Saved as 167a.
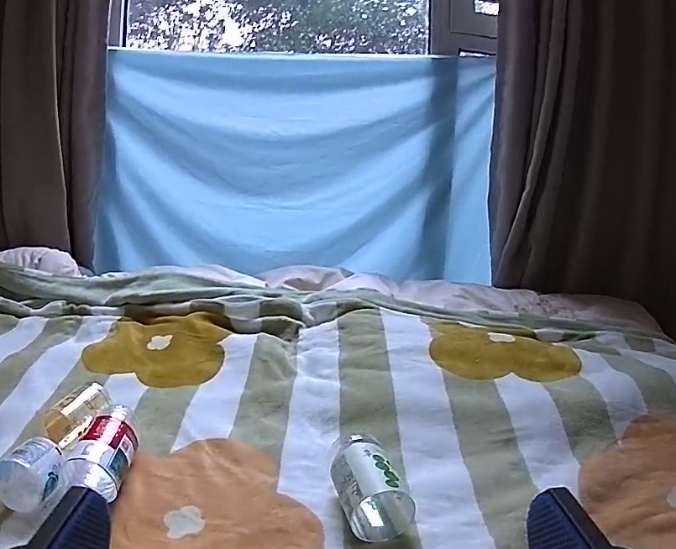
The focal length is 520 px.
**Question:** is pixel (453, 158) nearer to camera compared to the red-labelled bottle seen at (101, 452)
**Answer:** No

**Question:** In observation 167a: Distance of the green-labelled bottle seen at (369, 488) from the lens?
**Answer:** 42.2 cm

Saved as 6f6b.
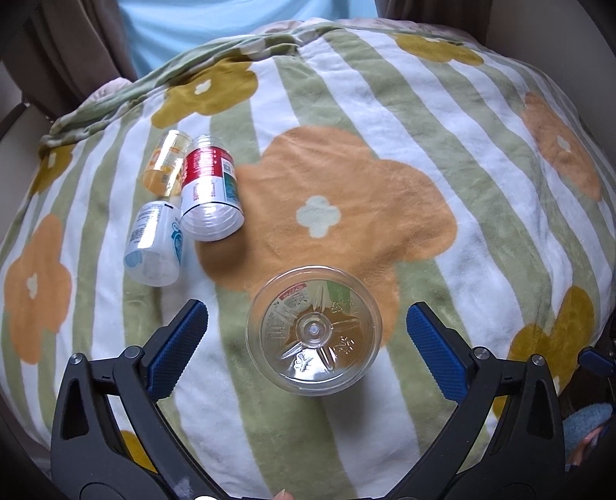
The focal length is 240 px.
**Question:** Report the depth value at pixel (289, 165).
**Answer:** 28.6 cm

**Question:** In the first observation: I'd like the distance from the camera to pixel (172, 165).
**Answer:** 127.7 cm

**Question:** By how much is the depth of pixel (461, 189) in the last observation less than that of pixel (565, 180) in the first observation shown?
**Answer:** 98.4 cm

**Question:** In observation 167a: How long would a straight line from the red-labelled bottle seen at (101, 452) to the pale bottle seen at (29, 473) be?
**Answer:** 7.8 cm

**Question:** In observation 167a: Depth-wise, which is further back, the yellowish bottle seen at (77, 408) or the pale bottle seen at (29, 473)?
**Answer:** The yellowish bottle

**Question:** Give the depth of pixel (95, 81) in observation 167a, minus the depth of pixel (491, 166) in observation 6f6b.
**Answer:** 87.1 cm

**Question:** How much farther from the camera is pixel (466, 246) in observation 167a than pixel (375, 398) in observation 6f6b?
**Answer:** 126.2 cm

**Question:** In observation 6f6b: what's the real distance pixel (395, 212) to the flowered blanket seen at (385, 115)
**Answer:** 17.5 cm

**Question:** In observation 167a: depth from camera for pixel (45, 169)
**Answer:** 109.1 cm

